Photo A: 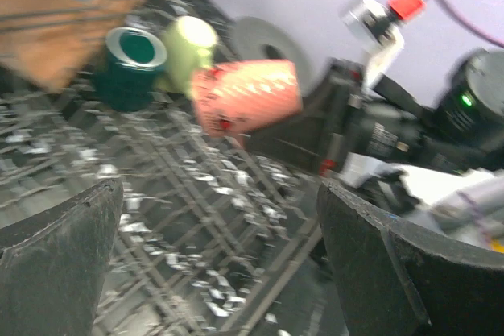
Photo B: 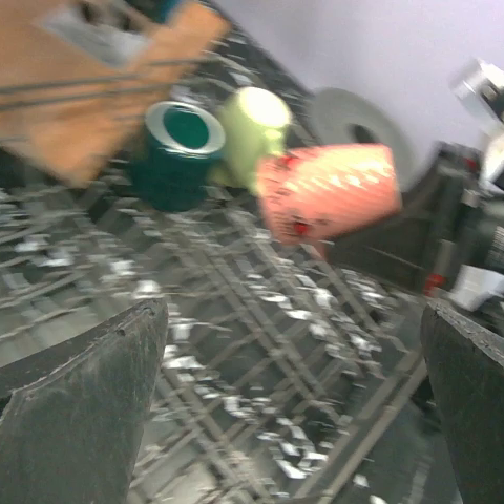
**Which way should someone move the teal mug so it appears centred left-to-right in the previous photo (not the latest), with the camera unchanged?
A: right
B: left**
A

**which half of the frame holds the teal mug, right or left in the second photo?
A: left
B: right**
A

